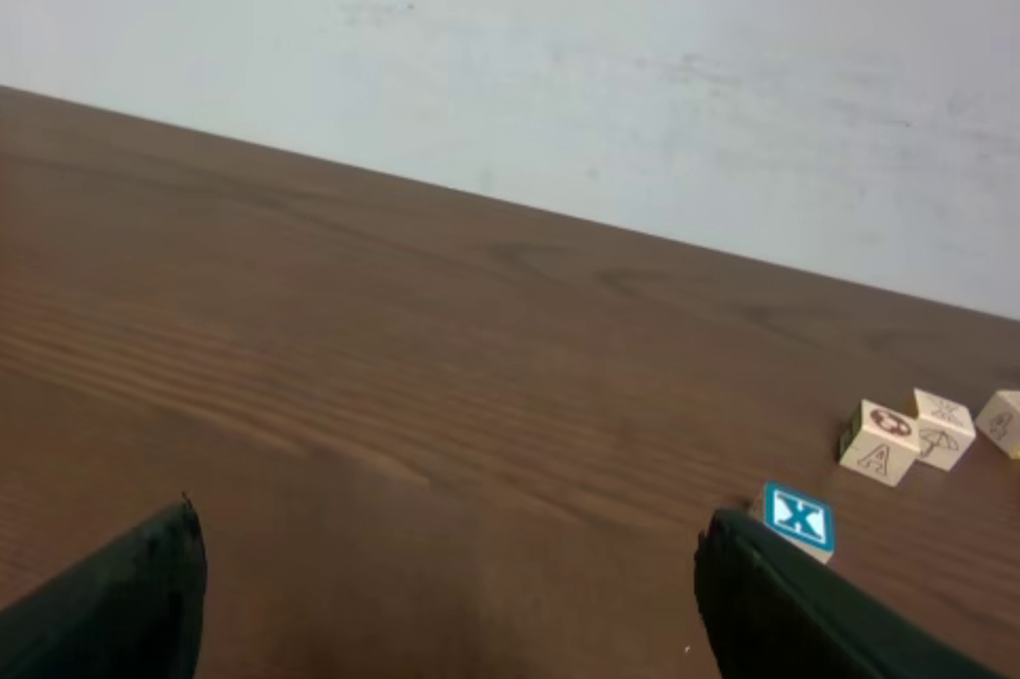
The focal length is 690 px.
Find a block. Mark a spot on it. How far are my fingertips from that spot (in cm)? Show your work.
Where the fingertips would meet: pixel (446, 542), depth ≈ 9.5 cm
Block: pixel (879, 443), depth ≈ 36.9 cm
Forward = object depth − fingertip depth = 36.9 − 9.5 = 27.4 cm
Right of the fingertips ≈ 23.1 cm
Down from the fingertips ≈ 4.4 cm
Straight-line distance = √(forward² + right² + down²) = √(27.4² + 23.1² + 4.4²) = 36.1 cm
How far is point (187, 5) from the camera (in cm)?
58.1
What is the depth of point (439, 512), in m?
0.310
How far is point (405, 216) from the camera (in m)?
0.557
